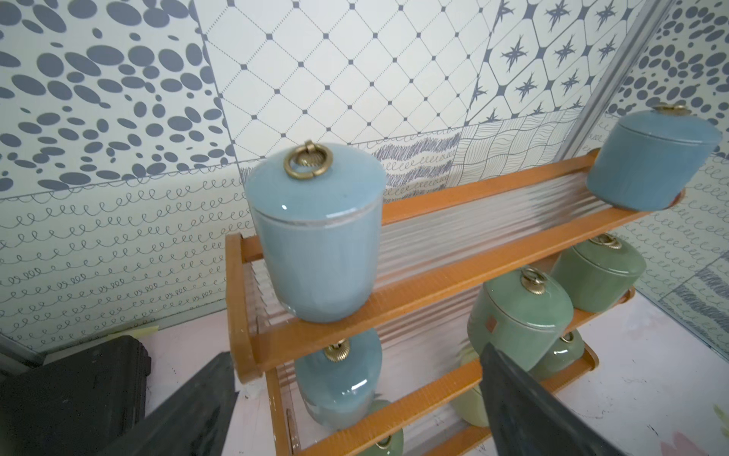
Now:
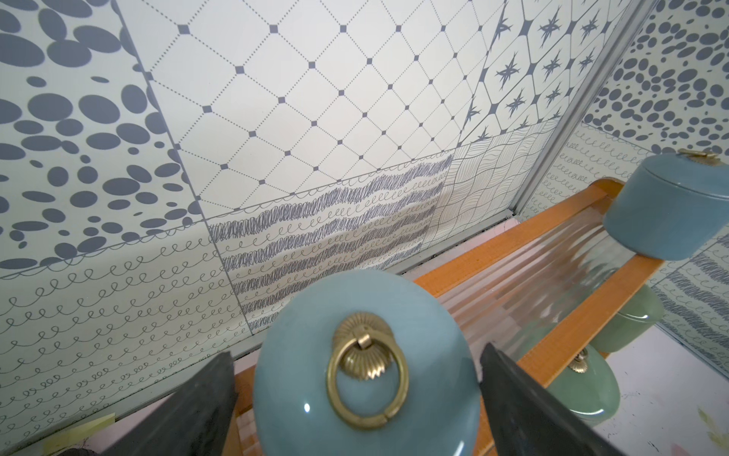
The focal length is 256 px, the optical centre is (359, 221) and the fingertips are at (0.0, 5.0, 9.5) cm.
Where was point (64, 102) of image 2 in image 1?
[149, 53]
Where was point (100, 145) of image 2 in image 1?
[169, 88]
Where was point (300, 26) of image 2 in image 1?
[317, 3]
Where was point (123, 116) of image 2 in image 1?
[186, 67]
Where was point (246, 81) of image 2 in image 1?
[274, 46]
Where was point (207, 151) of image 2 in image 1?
[242, 102]
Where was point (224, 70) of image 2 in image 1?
[258, 36]
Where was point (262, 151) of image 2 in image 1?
[284, 107]
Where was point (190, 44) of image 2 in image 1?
[234, 14]
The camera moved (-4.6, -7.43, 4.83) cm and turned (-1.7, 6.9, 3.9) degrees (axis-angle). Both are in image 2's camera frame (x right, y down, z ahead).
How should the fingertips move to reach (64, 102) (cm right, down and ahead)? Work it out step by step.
In image 1: (149, 53)
Lens distortion: small, but non-square pixels can throw off triangulation
Depth ≈ 18.1 cm
Right of the camera ≈ -20.9 cm
Down from the camera ≈ -7.9 cm
From the fingertips = (right, down, depth) − fingertips = (-20.9, -7.9, 18.1) − (0.0, 5.0, 9.5) = (-20.9, -12.9, 8.6) cm
Between the fingers? no
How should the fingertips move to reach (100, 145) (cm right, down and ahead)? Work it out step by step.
In image 1: (169, 88)
Lens distortion: small, but non-square pixels can throw off triangulation
Depth ≈ 20.5 cm
Right of the camera ≈ -20.8 cm
Down from the camera ≈ -5.7 cm
From the fingertips = (right, down, depth) − fingertips = (-20.8, -5.7, 20.5) − (0.0, 5.0, 9.5) = (-20.8, -10.7, 11.0) cm
Between the fingers? no
